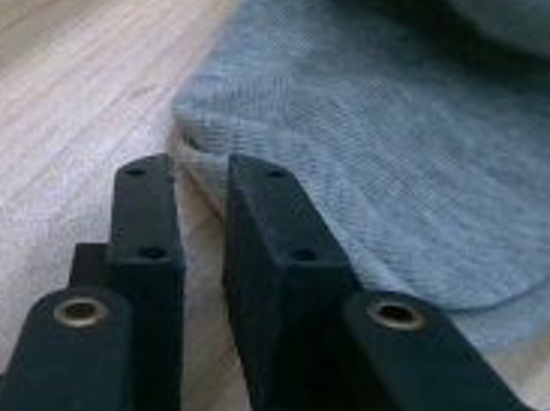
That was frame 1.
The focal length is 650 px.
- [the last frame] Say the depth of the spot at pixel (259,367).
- 3.1 inches
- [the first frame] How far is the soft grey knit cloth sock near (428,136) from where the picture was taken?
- 4.7 inches
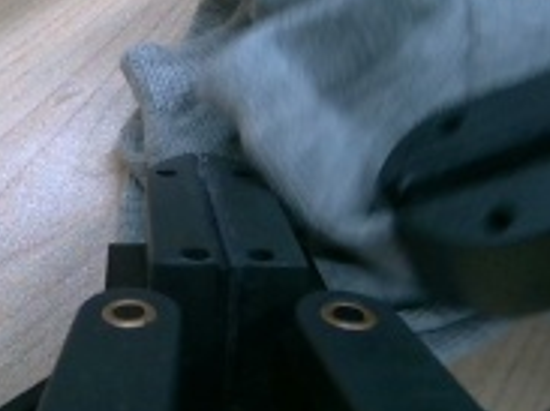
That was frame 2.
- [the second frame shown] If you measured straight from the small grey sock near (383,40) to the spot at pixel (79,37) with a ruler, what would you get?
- 2.6 inches
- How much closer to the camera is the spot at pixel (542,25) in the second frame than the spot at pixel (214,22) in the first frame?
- 1.0 inches
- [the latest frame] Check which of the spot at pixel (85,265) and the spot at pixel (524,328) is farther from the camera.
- the spot at pixel (524,328)
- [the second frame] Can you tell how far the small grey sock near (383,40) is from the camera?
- 3.9 inches
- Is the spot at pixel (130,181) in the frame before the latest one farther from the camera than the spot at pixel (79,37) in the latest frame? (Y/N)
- N
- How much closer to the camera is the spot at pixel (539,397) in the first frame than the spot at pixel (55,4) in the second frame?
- 1.1 inches
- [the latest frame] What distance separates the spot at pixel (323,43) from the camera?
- 3.7 inches
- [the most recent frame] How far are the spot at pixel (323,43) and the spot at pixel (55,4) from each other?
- 2.7 inches
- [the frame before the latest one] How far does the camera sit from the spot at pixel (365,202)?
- 4.3 inches
